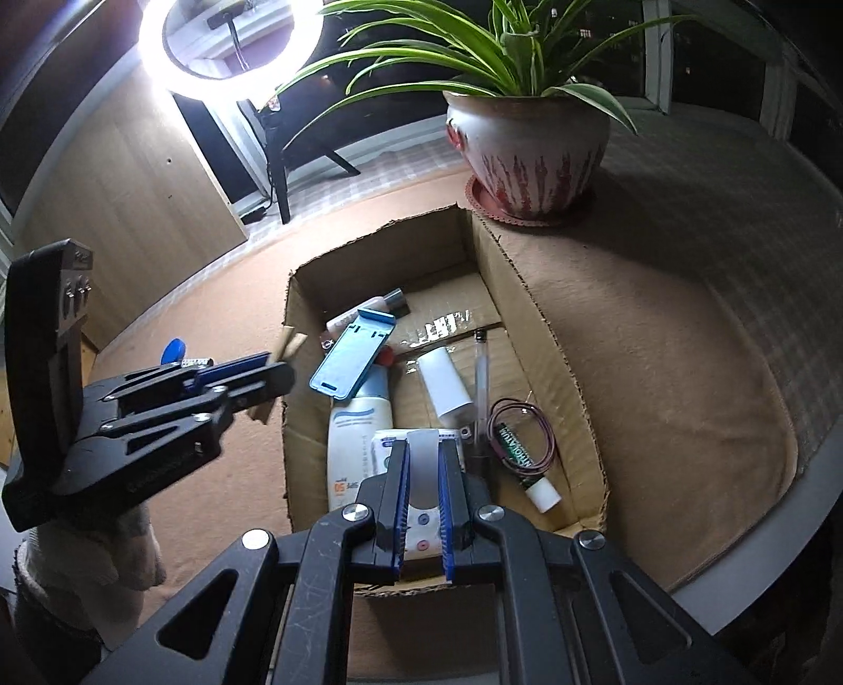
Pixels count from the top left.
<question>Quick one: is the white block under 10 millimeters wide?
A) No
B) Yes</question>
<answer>A</answer>
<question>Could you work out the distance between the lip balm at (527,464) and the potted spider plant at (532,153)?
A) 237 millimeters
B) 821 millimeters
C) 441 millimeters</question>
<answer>A</answer>
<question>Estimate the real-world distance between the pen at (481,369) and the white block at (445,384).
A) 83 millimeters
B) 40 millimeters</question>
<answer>B</answer>
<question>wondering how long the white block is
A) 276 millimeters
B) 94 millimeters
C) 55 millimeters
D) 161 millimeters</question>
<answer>C</answer>
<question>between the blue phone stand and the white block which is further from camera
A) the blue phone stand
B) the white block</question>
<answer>A</answer>
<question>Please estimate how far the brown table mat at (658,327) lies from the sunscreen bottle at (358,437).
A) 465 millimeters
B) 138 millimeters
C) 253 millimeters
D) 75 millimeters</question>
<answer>C</answer>
